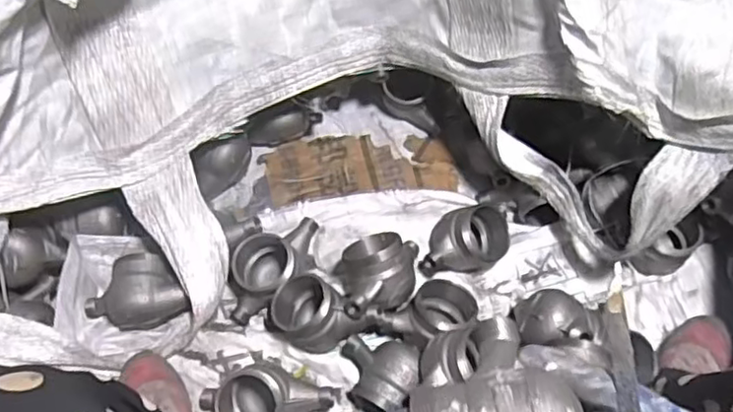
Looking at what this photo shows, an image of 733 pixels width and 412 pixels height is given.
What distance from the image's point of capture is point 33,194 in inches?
30.36

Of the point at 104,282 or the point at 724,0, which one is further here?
the point at 104,282

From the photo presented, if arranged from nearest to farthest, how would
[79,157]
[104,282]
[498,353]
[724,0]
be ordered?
[498,353] < [724,0] < [79,157] < [104,282]

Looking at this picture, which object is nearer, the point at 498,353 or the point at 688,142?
the point at 498,353

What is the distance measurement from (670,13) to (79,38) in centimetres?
68.4

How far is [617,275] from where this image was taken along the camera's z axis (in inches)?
36.63

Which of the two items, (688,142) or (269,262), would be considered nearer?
(688,142)

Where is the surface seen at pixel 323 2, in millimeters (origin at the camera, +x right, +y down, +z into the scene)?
(-58, -275, 880)

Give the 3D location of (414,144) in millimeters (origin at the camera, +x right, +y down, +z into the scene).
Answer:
(76, -98, 1032)

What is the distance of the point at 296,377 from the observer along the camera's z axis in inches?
31.73

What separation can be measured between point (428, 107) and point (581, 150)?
24.2 cm

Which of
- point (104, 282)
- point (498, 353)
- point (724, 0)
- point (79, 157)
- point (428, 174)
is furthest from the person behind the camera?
point (428, 174)

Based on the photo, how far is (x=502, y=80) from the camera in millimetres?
815

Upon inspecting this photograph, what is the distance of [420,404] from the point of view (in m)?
0.321

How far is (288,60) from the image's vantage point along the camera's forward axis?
0.865 meters

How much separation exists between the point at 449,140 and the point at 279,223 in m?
0.294

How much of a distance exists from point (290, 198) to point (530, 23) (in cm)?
41.9

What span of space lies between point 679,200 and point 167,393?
2.082 ft

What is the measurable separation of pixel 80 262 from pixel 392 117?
0.513 meters

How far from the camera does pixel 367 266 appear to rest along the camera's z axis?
0.795 metres

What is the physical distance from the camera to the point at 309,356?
0.834 metres

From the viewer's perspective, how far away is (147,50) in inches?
31.54

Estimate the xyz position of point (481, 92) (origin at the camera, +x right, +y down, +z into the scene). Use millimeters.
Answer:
(148, -146, 838)
